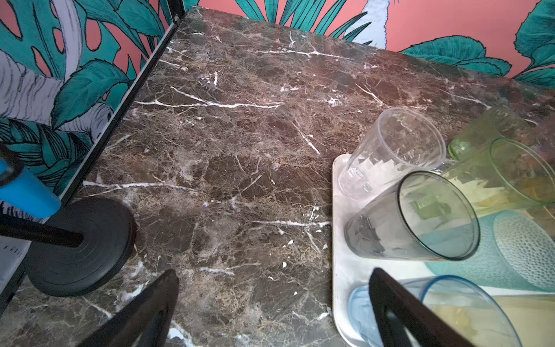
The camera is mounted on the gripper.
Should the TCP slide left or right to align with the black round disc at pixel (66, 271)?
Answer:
Left.
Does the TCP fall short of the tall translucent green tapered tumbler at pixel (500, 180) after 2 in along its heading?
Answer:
Yes.
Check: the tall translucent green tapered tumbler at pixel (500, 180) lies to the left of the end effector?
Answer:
No.
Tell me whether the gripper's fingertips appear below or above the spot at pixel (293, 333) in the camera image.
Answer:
Above.
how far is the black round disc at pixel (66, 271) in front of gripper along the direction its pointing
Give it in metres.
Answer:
0.093 m.
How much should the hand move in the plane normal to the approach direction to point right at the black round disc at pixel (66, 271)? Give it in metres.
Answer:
Left by 0.246 m and down by 0.121 m.
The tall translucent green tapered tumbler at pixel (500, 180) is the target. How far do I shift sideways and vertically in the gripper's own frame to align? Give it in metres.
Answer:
Right by 0.264 m and down by 0.025 m.
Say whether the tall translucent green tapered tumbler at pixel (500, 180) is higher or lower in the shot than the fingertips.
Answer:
Higher.
